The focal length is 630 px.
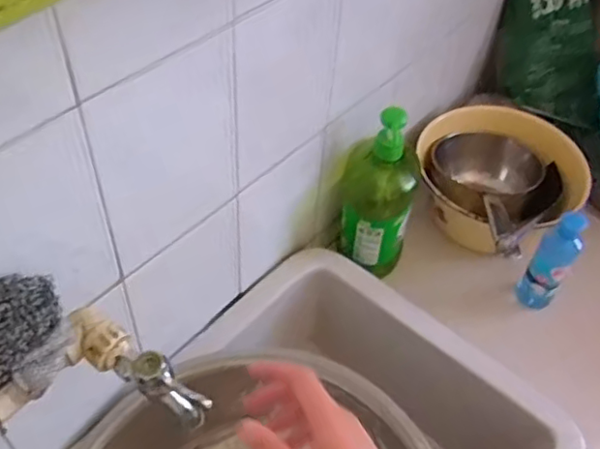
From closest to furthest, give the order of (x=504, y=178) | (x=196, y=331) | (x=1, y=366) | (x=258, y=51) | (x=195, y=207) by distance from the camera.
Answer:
1. (x=1, y=366)
2. (x=258, y=51)
3. (x=195, y=207)
4. (x=196, y=331)
5. (x=504, y=178)

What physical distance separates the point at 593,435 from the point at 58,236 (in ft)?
4.14

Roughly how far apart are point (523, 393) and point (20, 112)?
1.929 ft

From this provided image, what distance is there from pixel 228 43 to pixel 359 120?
1.054 feet

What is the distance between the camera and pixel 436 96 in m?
0.93

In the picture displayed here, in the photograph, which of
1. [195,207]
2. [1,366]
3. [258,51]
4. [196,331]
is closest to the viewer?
[1,366]

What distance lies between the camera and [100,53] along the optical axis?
1.361ft

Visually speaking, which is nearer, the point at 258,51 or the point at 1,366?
the point at 1,366

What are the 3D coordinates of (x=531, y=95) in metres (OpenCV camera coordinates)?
(0.365, -0.203, 0.995)

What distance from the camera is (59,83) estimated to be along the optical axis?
0.41 metres

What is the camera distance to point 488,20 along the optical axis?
0.96 meters

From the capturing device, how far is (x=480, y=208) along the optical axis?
0.86 metres

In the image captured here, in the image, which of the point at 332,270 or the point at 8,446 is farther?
the point at 332,270

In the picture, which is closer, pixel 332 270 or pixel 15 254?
pixel 15 254

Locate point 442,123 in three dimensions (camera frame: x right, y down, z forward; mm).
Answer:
(209, -148, 926)

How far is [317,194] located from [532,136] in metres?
0.35

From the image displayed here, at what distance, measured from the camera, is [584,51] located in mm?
1021

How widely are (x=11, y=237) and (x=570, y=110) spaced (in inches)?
35.42

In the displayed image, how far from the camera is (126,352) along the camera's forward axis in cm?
48.9

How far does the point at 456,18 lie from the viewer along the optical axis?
2.803 feet

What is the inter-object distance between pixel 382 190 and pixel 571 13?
0.44 metres

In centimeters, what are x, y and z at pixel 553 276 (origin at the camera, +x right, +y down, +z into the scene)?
(32.0, 6.6, 80.0)

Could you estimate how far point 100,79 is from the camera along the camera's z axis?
429mm
